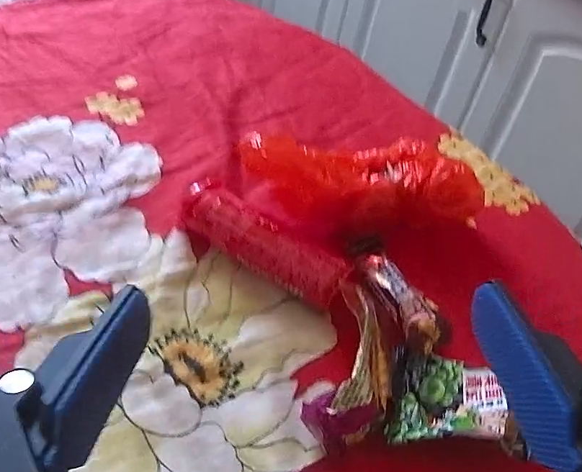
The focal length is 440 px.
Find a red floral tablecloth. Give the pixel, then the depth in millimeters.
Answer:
(33, 93), 297 millimeters

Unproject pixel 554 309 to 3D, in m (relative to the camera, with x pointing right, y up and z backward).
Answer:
(0.164, -0.051, -0.242)

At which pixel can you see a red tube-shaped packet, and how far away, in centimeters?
[267,247], 21.4 centimeters

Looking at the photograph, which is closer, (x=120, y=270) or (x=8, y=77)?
(x=120, y=270)

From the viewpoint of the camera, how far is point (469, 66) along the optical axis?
72.9 cm

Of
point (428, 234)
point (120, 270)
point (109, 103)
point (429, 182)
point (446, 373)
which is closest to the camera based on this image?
point (446, 373)

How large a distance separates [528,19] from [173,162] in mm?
640

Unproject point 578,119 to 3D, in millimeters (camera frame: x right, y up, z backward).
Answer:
(463, 173, -587)

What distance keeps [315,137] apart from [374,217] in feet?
0.331

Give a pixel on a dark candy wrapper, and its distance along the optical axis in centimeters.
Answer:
(396,294), 21.9 centimeters

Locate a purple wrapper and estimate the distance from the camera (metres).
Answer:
(345, 419), 0.164 metres

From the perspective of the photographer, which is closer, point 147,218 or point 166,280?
point 166,280

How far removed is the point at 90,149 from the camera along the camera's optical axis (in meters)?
0.268

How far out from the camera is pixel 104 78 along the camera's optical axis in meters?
0.328

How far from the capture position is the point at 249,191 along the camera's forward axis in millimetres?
270

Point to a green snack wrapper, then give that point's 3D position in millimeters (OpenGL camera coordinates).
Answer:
(441, 401), at (66, -76, -182)

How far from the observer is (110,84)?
1.063 feet

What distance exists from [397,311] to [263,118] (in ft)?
0.597

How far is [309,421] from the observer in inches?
6.79

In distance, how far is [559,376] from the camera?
7.4cm

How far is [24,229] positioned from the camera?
0.701 feet

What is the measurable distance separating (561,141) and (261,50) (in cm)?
53.6

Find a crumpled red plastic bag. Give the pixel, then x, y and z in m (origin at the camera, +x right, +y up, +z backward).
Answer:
[365, 179], at (0.040, 0.030, -0.235)
